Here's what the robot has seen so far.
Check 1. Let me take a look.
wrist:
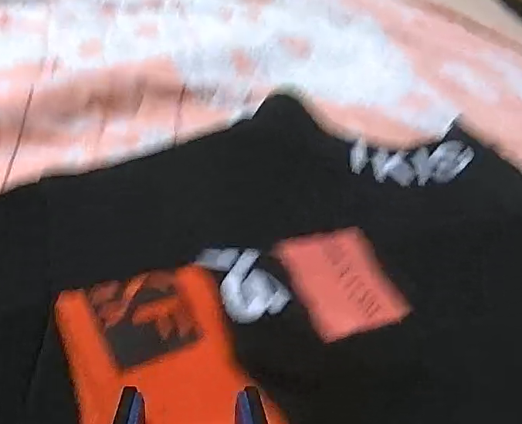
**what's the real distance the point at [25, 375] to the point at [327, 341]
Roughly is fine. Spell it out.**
One hundred millimetres

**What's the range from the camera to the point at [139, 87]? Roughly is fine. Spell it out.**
Two hundred thirty-seven millimetres

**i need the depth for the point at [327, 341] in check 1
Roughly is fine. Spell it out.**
One hundred fifty-eight millimetres

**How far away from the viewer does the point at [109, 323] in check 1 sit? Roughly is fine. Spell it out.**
One hundred thirty-seven millimetres

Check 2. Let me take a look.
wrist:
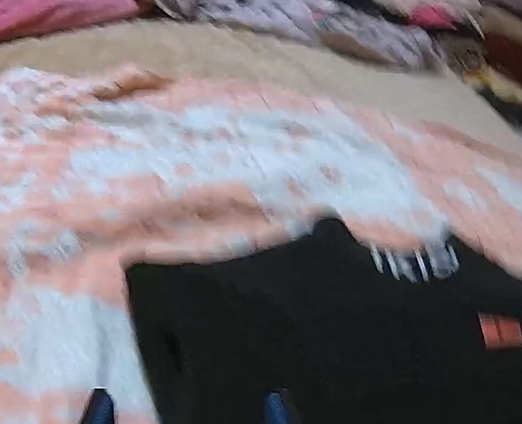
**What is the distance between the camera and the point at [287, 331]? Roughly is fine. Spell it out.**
Two hundred forty-six millimetres

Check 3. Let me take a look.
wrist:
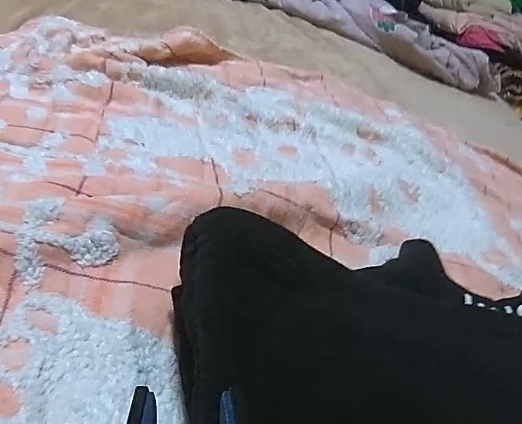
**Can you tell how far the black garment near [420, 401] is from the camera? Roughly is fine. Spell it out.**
One hundred seventy-nine millimetres

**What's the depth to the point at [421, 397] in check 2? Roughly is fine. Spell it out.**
Two hundred forty-three millimetres

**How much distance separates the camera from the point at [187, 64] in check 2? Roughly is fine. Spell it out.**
Six hundred sixty-nine millimetres

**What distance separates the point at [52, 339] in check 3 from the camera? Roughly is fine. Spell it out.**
One hundred sixty-three millimetres

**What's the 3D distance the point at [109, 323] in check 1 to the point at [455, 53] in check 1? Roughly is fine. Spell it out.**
Four hundred fifty-nine millimetres

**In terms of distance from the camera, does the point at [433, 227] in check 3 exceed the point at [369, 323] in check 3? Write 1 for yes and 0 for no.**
1

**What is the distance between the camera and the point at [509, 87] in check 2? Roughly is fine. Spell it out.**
One thousand six hundred eighteen millimetres

